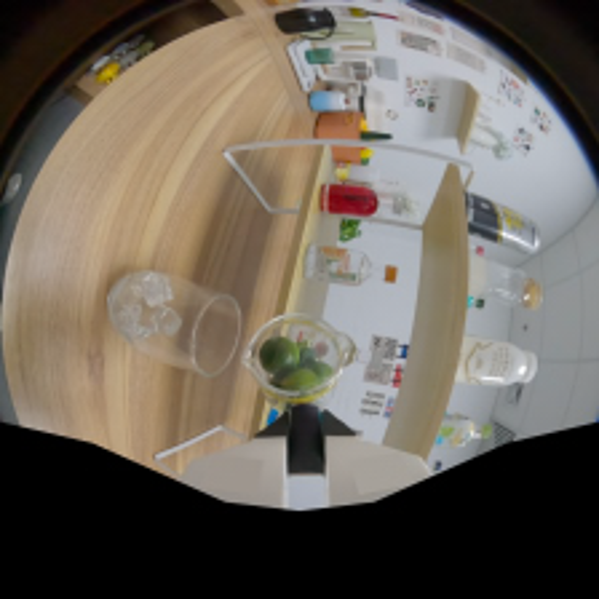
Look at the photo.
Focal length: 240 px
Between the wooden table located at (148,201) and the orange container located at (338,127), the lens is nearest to the wooden table.
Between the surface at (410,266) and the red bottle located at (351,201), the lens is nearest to the red bottle located at (351,201).
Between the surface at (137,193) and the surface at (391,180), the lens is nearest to the surface at (137,193).
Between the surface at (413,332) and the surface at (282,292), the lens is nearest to the surface at (282,292).
